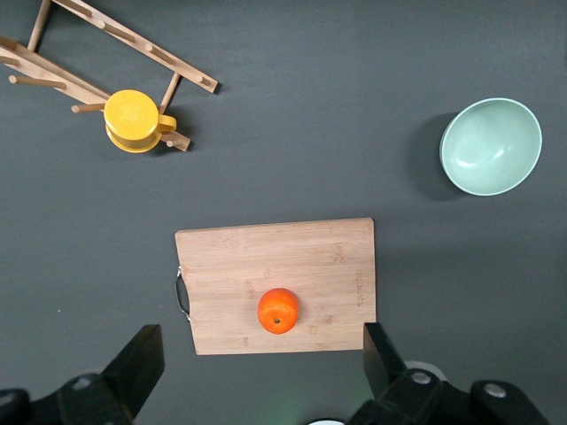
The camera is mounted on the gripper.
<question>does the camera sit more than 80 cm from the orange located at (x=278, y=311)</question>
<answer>no</answer>
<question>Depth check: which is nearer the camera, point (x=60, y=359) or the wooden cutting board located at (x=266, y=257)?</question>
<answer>the wooden cutting board located at (x=266, y=257)</answer>
